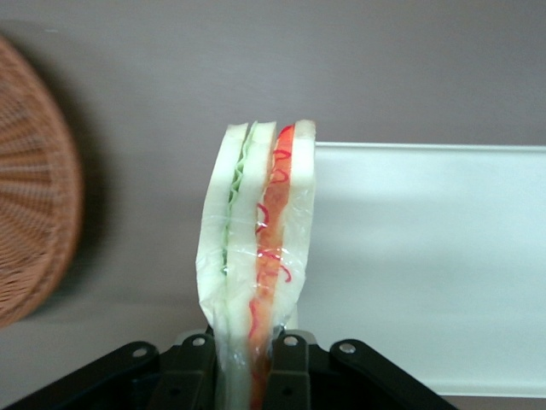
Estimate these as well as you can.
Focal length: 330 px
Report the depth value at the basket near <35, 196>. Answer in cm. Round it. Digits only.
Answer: 31
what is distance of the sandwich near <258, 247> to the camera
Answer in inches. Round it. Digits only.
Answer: 5
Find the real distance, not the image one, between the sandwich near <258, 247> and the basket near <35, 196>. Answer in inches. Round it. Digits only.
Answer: 11
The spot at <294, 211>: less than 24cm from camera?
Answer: yes
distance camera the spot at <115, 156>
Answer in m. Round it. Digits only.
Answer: 0.32
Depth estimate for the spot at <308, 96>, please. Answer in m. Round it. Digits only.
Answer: 0.30
